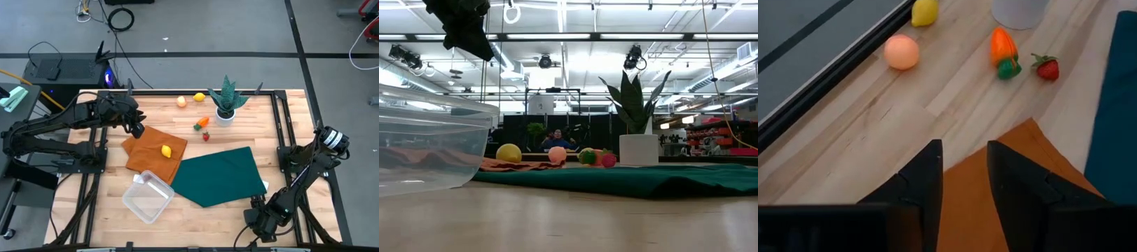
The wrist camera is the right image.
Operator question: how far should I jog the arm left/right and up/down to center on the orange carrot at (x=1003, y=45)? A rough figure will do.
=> 8cm right, 1cm up
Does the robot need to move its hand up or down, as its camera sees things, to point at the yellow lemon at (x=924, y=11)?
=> up
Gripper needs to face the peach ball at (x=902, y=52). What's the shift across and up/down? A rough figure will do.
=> 7cm left, 0cm up
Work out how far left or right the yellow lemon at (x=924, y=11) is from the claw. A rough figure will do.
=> 4cm left
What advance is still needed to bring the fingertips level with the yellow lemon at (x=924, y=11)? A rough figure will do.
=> ~37cm
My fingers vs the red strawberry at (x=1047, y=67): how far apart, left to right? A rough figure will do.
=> 15cm right
